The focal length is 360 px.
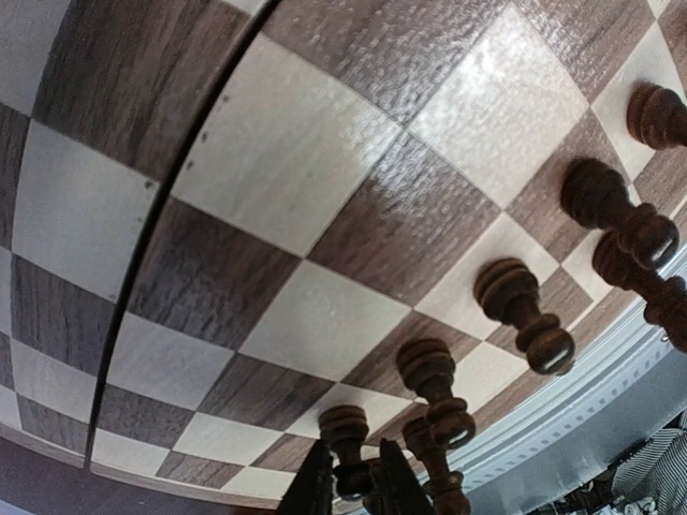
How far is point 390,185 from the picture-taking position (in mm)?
63

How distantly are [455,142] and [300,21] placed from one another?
3.3 cm

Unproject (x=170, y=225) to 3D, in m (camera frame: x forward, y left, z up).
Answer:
(0.059, 0.033, 0.007)

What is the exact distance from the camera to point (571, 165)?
0.07 meters

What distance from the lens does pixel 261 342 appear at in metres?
0.08

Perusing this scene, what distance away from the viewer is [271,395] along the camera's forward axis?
9.3 cm

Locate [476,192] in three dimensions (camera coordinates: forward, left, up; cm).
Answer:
(6.7, -2.4, 1.5)

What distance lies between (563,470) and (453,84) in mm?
447

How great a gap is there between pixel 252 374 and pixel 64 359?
0.173ft

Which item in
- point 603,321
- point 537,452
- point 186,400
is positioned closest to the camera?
point 186,400

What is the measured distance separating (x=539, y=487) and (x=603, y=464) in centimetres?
15.9

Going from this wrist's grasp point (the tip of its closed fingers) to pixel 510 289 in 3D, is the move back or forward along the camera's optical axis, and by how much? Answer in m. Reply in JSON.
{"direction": "back", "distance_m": 0.018}

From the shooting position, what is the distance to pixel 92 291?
6.3 cm

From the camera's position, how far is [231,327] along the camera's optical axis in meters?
0.08

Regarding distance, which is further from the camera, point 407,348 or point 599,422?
point 599,422

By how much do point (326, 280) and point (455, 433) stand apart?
0.149 ft

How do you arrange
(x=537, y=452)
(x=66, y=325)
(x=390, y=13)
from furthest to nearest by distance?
(x=537, y=452)
(x=66, y=325)
(x=390, y=13)

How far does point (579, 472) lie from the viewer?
372 mm

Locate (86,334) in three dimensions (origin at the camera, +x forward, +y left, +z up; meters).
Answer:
(0.069, 0.063, -0.016)

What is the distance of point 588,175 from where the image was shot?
0.213 feet

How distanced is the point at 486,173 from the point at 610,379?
0.22 m

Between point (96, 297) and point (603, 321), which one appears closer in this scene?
point (96, 297)

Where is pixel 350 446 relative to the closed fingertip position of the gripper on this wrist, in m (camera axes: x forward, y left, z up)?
(0.001, 0.002, 0.002)

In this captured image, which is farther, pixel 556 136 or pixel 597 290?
pixel 597 290

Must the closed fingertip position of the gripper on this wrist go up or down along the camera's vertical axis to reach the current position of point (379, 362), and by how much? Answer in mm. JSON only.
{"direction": "up", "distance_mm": 28}

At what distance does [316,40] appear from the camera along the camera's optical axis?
1.82 inches

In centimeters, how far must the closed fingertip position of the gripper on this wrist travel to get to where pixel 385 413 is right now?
2.0
